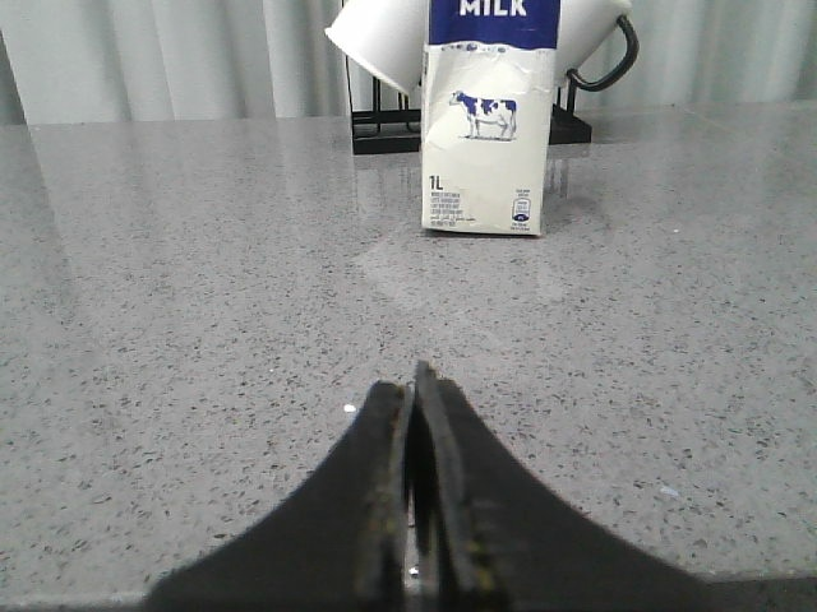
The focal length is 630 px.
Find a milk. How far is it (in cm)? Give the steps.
Location: (492, 47)
Endpoints: (423, 110), (549, 119)
Apparent span = sqrt((549 - 423)**2 + (119 - 110)**2) = 126 px
Physical span ~ 7.1 cm
Depth = focal length * physical span / apparent span = 630 * 7.1 / 126 = 35.5 cm
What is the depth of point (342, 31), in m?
0.516
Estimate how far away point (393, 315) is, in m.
0.308
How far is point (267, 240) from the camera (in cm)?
40.0
